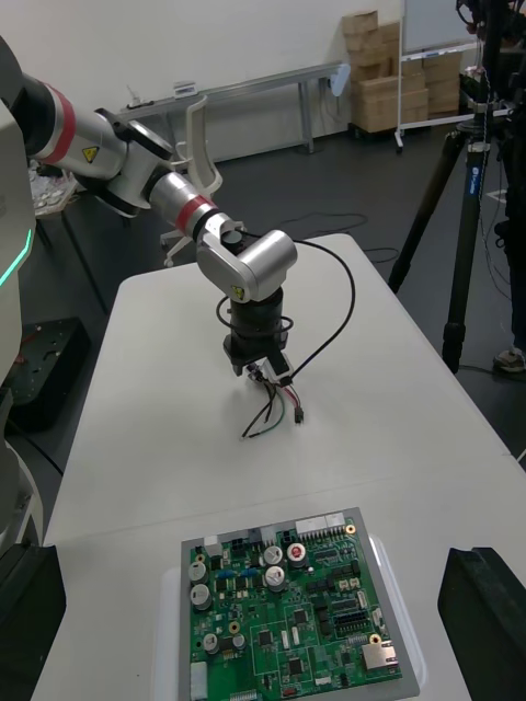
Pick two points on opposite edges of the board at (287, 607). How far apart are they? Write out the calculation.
Real size ≈ 18.3 cm
Edges: (186, 617), (386, 598)
Size in pixels = √((386 − 186)² + (617 − 598)²) = 201 px
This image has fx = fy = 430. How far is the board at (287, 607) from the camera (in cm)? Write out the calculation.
Distance from the camera = focal length × real size / size in pixels = 430 × 18.3 / 201 = 39.1 cm
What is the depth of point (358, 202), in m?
3.529
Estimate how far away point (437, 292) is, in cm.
232.5
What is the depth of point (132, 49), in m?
4.251
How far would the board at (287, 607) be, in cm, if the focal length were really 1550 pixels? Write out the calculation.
Distance from the camera = focal length × real size / size in pixels = 1550 × 18.3 / 201 = 141.1 cm
